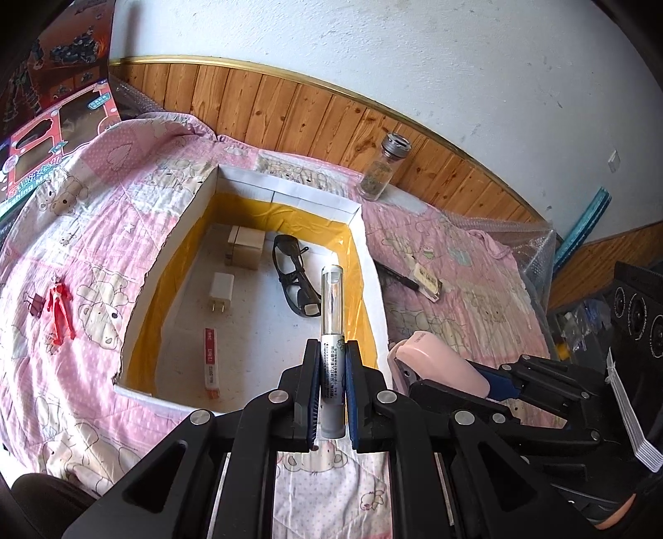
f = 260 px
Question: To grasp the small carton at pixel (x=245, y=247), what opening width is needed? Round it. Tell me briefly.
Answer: About 5 cm across.

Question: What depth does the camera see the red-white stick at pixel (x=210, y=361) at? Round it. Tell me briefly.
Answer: 24 cm or so.

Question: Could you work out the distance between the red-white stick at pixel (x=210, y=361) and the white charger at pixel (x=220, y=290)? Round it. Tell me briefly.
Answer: About 10 cm.

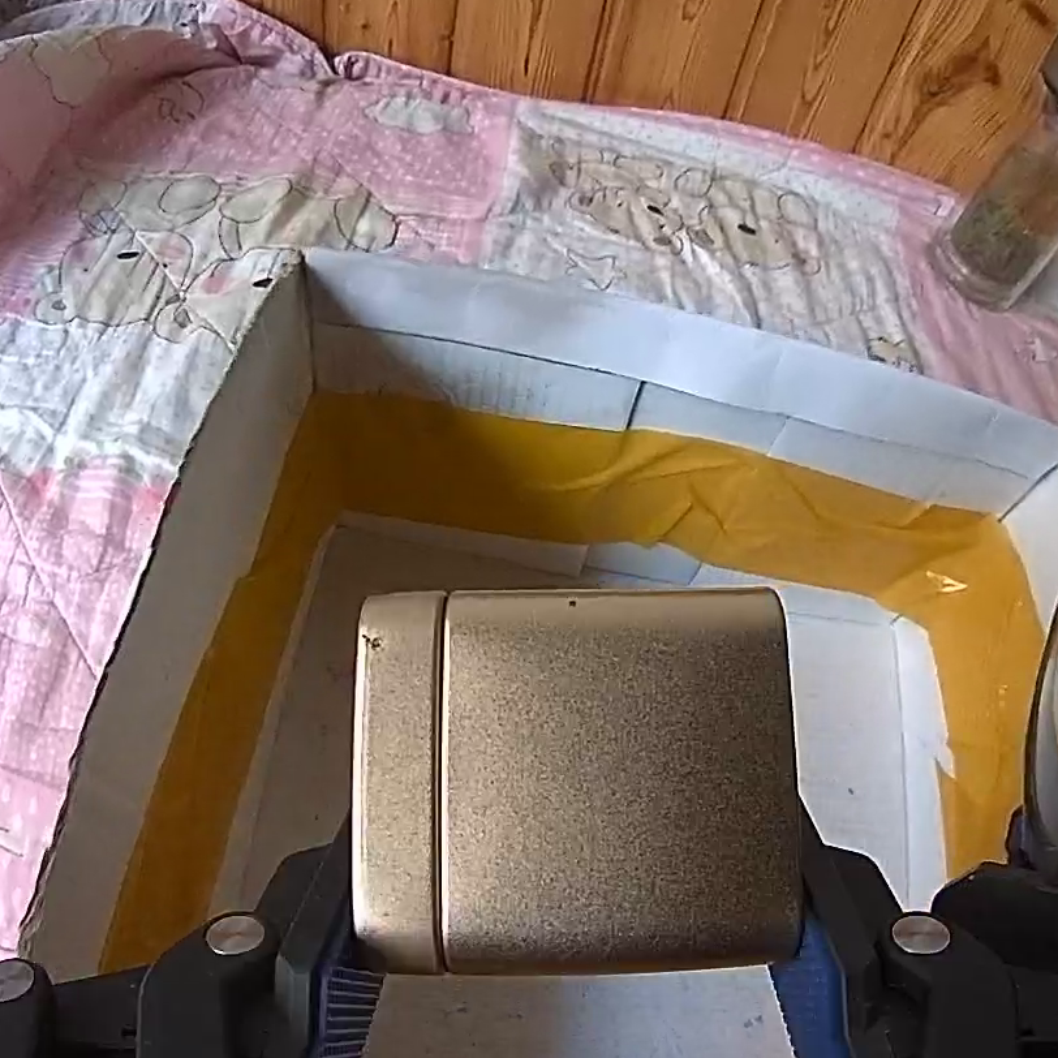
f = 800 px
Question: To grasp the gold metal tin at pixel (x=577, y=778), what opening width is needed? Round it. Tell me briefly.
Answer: About 5 cm across.

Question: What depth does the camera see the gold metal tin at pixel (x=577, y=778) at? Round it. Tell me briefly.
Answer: 9 cm or so.

